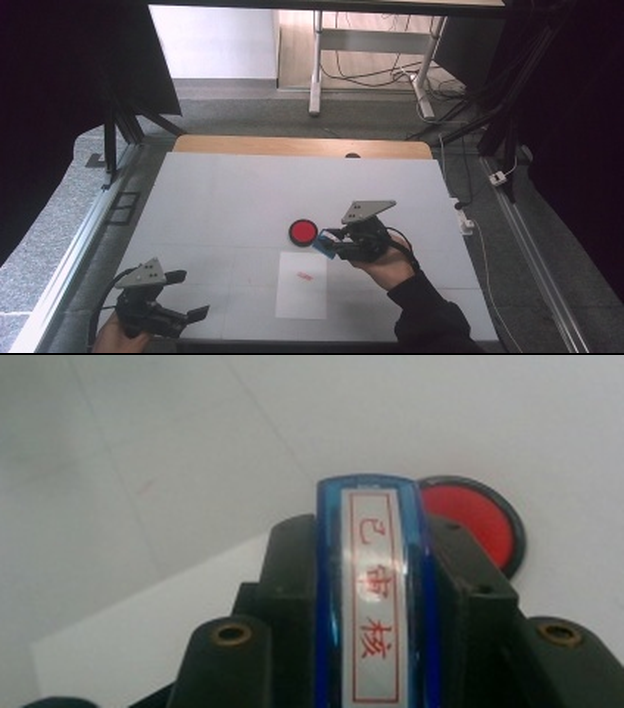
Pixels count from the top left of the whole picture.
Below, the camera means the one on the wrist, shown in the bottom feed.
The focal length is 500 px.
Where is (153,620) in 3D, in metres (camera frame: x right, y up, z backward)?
(-0.074, -0.042, -0.235)

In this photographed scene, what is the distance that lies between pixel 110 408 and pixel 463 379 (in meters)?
0.225

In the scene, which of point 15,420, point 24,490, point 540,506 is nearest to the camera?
point 540,506

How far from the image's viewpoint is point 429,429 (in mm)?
290

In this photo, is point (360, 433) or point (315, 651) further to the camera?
point (360, 433)

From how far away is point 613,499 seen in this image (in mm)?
257

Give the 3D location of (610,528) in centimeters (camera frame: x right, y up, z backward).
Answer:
(15.2, 0.1, -24.7)

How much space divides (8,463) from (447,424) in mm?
262

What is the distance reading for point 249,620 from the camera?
7.3cm

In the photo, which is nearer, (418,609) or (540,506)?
(418,609)

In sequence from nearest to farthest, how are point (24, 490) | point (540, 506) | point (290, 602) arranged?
point (290, 602)
point (540, 506)
point (24, 490)

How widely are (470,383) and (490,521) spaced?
115 mm

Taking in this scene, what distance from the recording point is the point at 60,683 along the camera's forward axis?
221 millimetres

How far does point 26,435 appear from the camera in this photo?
0.306 m

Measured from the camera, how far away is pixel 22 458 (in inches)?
11.62

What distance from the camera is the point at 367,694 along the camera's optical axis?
0.255ft

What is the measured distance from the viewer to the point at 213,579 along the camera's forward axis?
0.801 feet

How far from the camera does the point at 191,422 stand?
30.4 cm

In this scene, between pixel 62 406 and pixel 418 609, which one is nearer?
pixel 418 609

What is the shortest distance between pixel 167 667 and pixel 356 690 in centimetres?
16.4

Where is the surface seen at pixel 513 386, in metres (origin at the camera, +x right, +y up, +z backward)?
(0.126, 0.091, -0.306)

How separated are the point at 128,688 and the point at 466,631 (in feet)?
0.607

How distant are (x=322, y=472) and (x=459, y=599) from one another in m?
0.209
